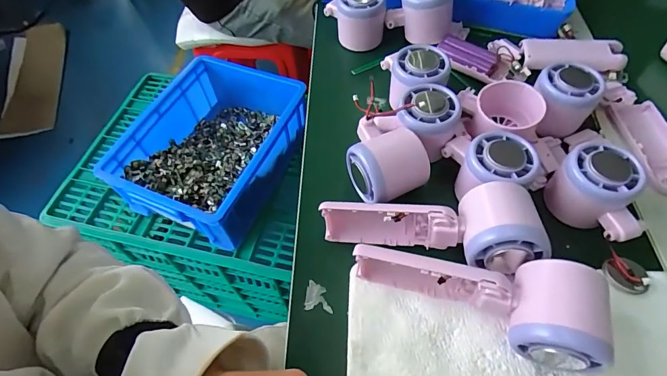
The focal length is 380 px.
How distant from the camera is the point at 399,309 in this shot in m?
0.284

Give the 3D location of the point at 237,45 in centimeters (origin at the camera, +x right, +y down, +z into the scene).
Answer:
(-23.6, -34.9, 93.1)

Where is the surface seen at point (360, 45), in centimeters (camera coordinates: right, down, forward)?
(3.2, -16.9, 45.0)

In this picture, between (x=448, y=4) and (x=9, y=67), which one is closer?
(x=448, y=4)

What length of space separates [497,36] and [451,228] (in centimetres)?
29.6

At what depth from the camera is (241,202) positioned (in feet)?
2.141

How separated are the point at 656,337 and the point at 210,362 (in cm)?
30.0

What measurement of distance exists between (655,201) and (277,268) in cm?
52.8

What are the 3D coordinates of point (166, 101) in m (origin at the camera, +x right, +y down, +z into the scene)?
(-0.328, -0.170, 0.743)

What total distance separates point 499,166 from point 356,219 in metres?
0.119

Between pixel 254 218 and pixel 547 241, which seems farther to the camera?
pixel 254 218

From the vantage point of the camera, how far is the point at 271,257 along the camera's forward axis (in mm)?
688

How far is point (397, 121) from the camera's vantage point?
333mm

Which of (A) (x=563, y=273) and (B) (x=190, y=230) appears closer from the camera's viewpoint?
(A) (x=563, y=273)

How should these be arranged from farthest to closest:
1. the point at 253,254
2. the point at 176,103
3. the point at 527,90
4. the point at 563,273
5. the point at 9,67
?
the point at 9,67
the point at 176,103
the point at 253,254
the point at 527,90
the point at 563,273

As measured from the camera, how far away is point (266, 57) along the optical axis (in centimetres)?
95.5

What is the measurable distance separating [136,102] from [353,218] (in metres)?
0.793

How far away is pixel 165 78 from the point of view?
0.920 meters

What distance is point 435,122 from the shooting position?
0.328m

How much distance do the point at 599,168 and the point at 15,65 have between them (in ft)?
6.798

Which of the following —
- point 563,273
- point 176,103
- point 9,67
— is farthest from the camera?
point 9,67

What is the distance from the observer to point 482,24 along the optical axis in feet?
1.505

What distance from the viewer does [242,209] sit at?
661 mm
